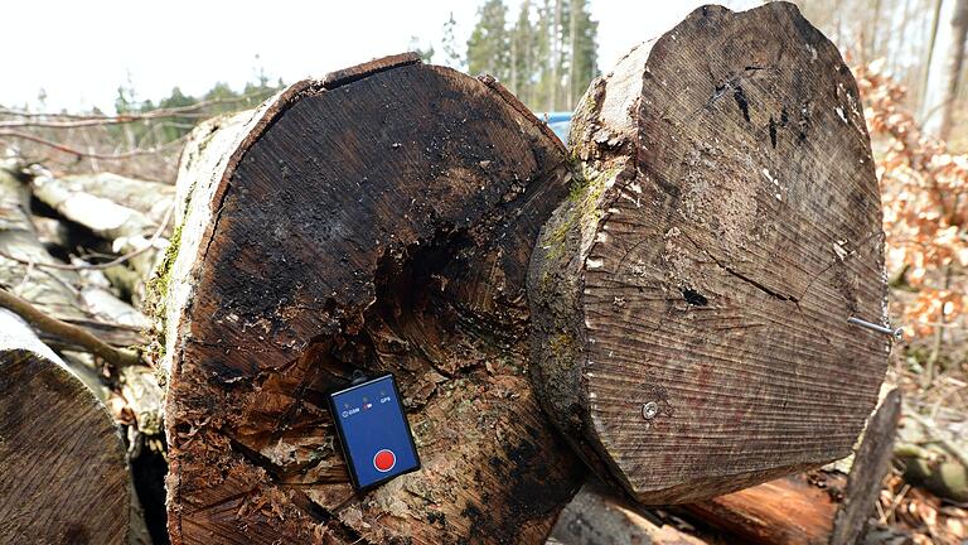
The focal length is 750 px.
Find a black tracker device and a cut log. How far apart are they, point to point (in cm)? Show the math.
Black tracker device: pixel (373, 430), depth ≈ 55.5 cm
Cut log: pixel (115, 217), depth ≈ 146.2 cm
Gap across the image ≈ 67.9 cm
Depth gap = 146.2 - 55.5 = 90.7 cm
Distance = √(gap across the image² + depth gap²) = √(67.9² + 90.7²) = 113.3 cm
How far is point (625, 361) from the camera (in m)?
0.56
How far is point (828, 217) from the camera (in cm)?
69.5
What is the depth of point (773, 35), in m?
0.66
